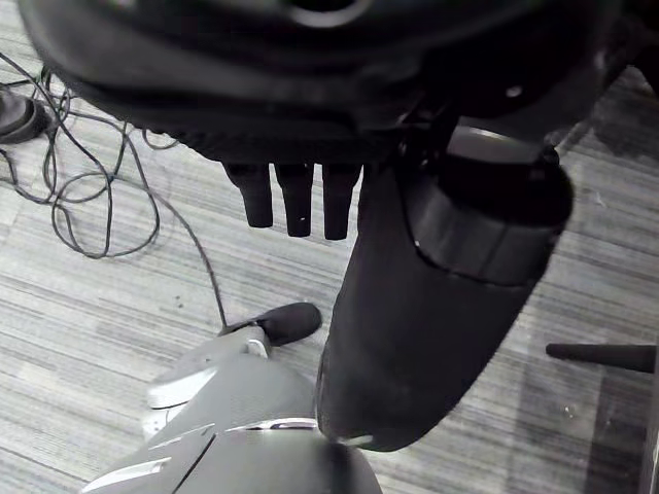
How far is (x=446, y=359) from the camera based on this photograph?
0.075 m

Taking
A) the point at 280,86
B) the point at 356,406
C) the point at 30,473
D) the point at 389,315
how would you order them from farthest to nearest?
1. the point at 30,473
2. the point at 356,406
3. the point at 389,315
4. the point at 280,86

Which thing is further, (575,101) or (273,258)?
(273,258)

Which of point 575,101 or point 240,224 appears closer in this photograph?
point 575,101

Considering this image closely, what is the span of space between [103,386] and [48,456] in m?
0.156

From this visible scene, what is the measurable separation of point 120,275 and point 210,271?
0.555ft

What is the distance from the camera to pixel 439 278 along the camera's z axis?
0.063m

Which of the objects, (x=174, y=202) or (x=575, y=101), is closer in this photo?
(x=575, y=101)

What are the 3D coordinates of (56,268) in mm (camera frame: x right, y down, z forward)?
(-554, 7, 591)

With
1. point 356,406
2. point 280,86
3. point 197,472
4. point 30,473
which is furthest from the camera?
point 30,473

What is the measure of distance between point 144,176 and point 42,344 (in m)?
0.364

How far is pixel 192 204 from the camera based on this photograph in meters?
0.612

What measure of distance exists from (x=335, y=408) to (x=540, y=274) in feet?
0.259

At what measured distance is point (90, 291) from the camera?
23.08 inches

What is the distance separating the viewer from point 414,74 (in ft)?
0.158

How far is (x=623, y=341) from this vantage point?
2.180ft

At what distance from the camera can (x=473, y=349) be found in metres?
0.073

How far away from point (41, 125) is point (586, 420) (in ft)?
4.111

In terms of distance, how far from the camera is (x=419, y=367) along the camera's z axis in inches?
3.09

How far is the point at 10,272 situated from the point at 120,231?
22.4 cm

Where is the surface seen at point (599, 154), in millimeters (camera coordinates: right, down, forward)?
(612, -264, 750)

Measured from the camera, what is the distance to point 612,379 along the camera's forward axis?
2.113ft

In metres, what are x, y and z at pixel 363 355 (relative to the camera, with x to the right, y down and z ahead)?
(0.005, 0.025, 0.084)
